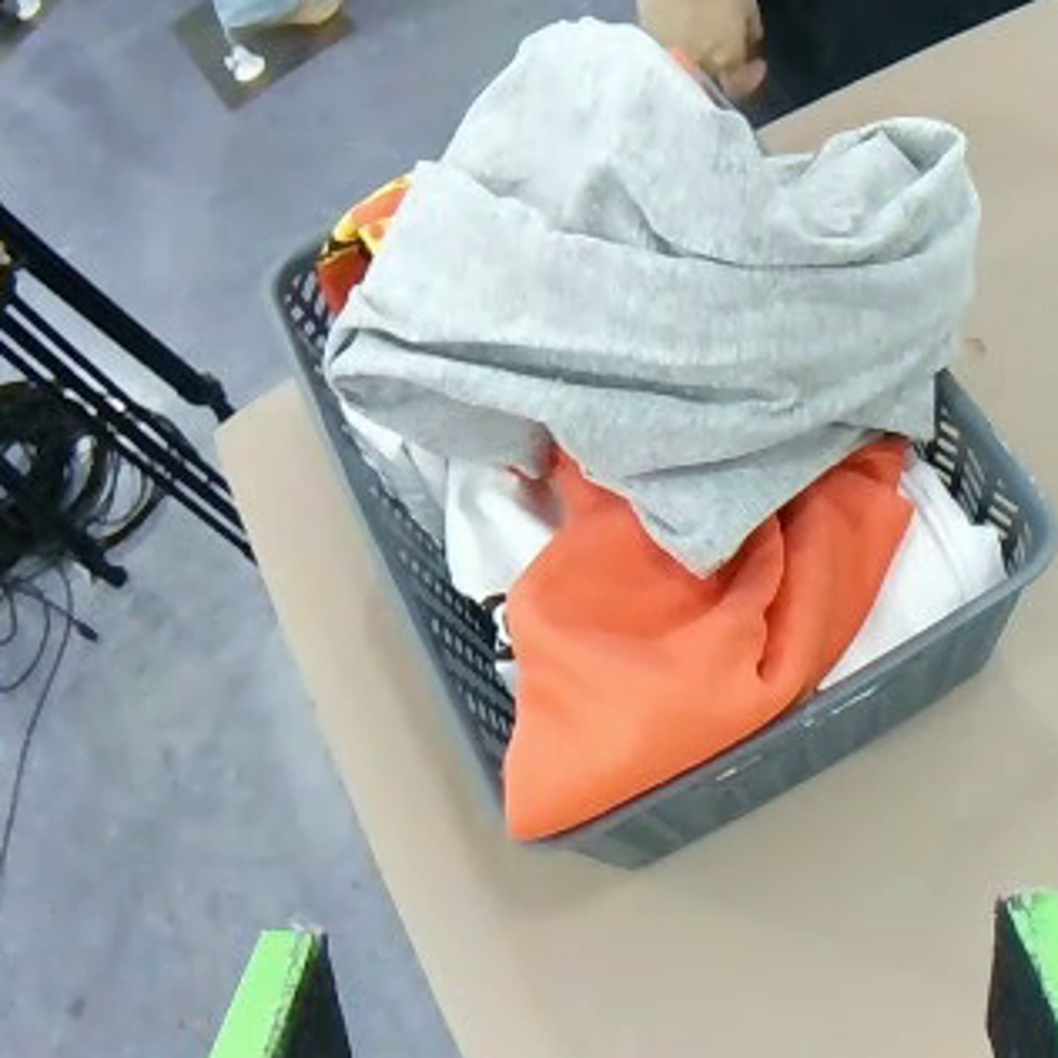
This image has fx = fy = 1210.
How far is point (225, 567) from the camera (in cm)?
165.4
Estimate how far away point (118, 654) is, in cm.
163.3
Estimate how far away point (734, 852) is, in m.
0.512
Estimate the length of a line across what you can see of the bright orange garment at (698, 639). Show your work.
True size ≈ 12.3 cm
Edges: (514, 649), (855, 632)
Size in the image = √((855 − 514)² + (649 − 632)²) = 341 px
